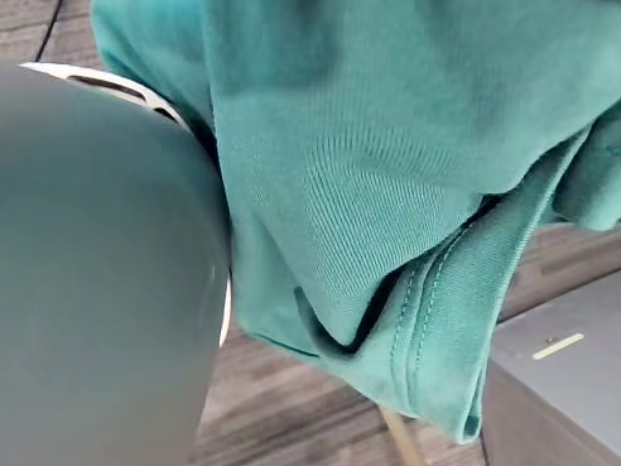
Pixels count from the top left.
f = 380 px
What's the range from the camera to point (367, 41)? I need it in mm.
51 mm

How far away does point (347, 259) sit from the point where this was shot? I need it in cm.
7.2 cm

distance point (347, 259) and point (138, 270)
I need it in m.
0.044 m

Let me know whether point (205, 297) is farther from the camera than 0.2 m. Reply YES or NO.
NO

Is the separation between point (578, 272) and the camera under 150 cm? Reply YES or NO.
YES

